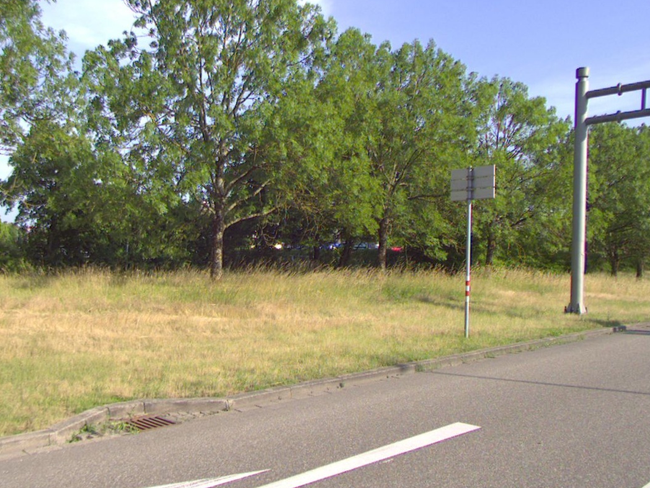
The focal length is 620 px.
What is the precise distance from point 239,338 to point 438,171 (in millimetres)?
20485

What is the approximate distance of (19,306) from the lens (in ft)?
40.5

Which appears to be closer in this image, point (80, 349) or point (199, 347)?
point (80, 349)

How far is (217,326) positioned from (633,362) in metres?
7.11

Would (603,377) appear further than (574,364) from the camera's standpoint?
No

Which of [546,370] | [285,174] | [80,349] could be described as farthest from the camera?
[285,174]

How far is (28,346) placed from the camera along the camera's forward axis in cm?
870

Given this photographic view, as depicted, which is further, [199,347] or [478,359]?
[478,359]

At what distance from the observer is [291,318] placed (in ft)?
46.4

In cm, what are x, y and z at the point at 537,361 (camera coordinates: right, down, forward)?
(333, 181, 1055)

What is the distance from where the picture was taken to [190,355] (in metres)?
8.92

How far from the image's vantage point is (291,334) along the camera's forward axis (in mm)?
11981

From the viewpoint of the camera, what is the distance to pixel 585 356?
36.9 ft

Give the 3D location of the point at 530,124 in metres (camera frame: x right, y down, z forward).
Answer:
(9.60, -5.49, 31.79)

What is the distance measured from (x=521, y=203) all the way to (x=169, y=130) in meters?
25.0

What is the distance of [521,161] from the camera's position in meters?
36.0

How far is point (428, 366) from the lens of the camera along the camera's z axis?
9.57m

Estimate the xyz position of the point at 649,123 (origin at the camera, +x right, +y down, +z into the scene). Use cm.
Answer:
(2516, -911, 5415)

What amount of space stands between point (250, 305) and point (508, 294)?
1263 centimetres

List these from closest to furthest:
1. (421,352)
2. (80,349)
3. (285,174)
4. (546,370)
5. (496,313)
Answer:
(80,349) → (546,370) → (421,352) → (496,313) → (285,174)

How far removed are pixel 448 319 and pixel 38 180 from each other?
806 inches

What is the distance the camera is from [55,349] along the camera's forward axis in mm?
8405

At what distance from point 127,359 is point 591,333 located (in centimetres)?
1119
